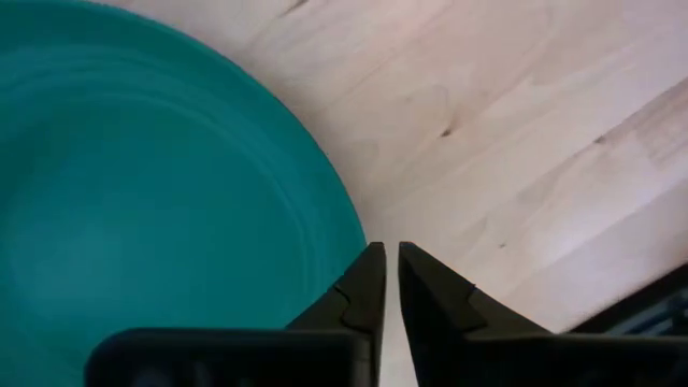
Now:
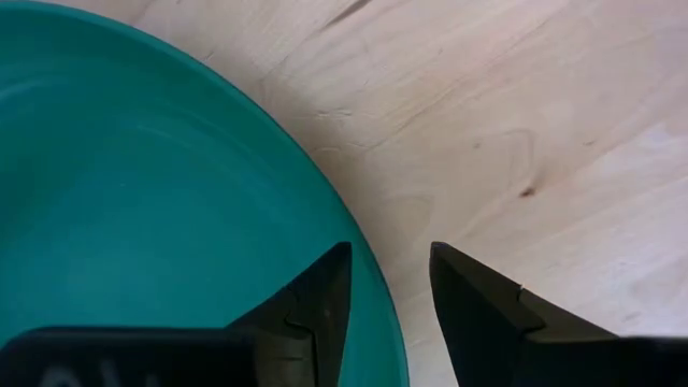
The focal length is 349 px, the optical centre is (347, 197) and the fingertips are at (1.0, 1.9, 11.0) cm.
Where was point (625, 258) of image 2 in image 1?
[514, 175]
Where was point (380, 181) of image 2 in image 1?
[340, 129]
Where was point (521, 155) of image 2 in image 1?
[440, 105]
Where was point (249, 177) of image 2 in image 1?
[237, 133]
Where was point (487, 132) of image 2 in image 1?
[414, 89]
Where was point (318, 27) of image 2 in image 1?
[283, 10]
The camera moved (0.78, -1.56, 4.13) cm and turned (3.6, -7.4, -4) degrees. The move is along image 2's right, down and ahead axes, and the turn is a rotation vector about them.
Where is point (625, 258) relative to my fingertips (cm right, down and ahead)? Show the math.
In image 1: (514, 175)
Lens distortion: small
With the camera's turn undone = (514, 175) rotated by (-3.6, 7.4, 4) degrees = (574, 210)
Shift in x = 574 - 625 = -51 px
Pixels from centre = 574 - 347 = 227 px
Depth = (focal length * move right - pixels from centre * move ahead) / shift = (349 * 0.78 - 227 * 4.13) / (-51) = (272.22 - 937.51) / (-51) = -665.29 / (-51) = 13.0 cm
Right of the camera ≈ 10.5 cm
Down from the camera ≈ 2.3 cm
From the fingertips = (right, down, depth) - fingertips = (10.5, 2.3, 13.0) - (1.0, 1.9, 11.0) = (9.5, 0.4, 2.0) cm
Is that point where the fingertips would close? no
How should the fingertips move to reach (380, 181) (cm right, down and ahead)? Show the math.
In image 1: (340, 129)
Lens distortion: small
With the camera's turn undone = (340, 129) rotated by (-3.6, 7.4, 4) degrees = (389, 152)
Shift in y = 152 - 181 = -29 px
Pixels from centre = 152 - 197 = -45 px
Depth = (focal length * move down - pixels from centre * move ahead) / shift = (349 * (-1.56) - (-45) * 4.13) / (-29) = (-544.44 - (-185.85)) / (-29) = -358.59 / (-29) = 12.4 cm
Right of the camera = (x - centre x) * depth / focal length = (380 - 347) * 12.4 / 349 = 1.2 cm
Down from the camera = (y - centre y) * depth / focal length = (181 - 197) * 12.4 / 349 = -0.6 cm
From the fingertips = (right, down, depth) - fingertips = (1.2, -0.6, 12.4) - (1.0, 1.9, 11.0) = (0.2, -2.5, 1.4) cm
Is that point where the fingertips would close? no
